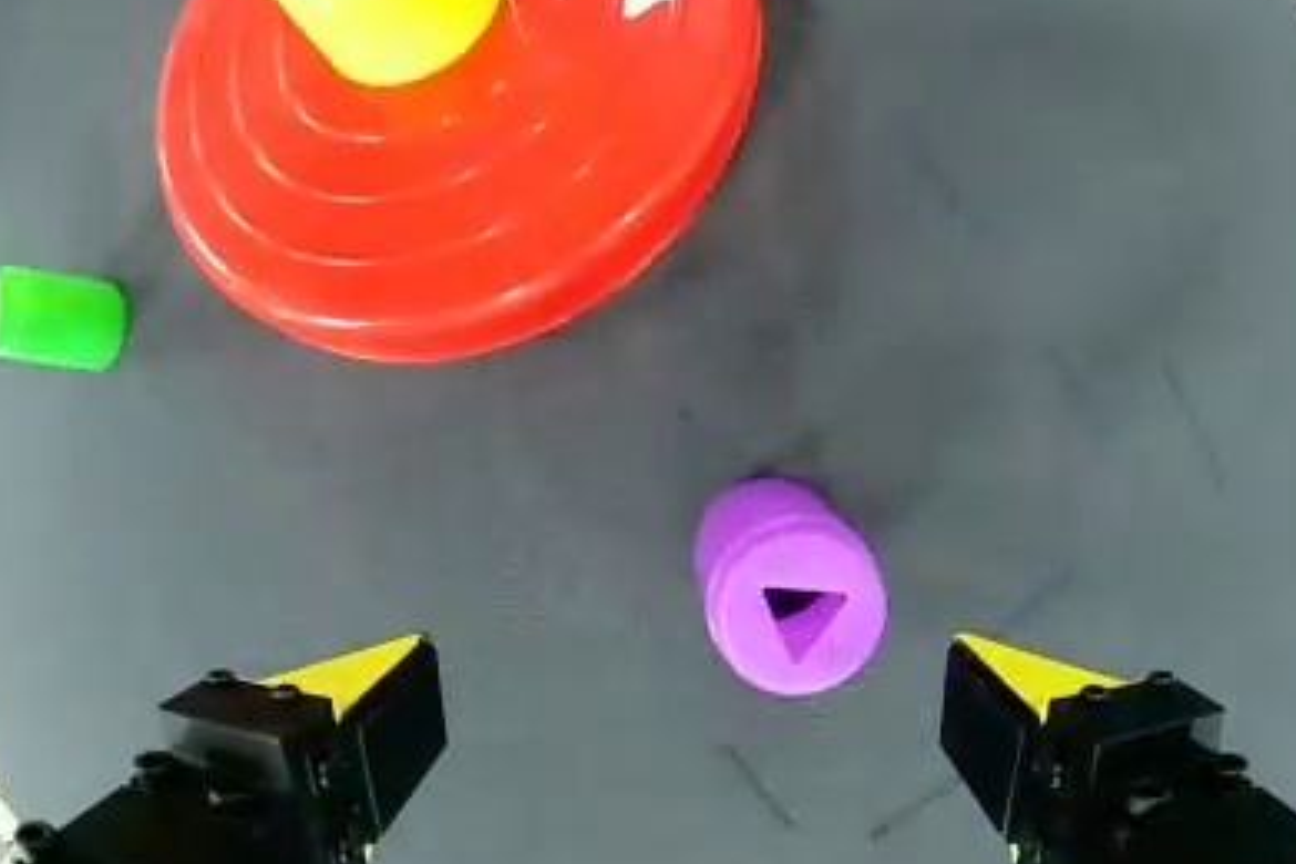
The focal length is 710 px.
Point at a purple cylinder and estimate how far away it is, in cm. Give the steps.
Location: (792, 583)
Opposite edges: (706, 602), (875, 568)
Apparent span = √((875 - 706)² + (602 - 568)²) = 172 px
Physical span ≈ 2.9 cm
Distance from the camera = focal length × physical span / apparent span = 710 × 2.9 / 172 = 12.0 cm
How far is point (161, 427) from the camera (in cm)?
16.0
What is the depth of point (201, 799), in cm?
5.1
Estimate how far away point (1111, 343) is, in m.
0.17
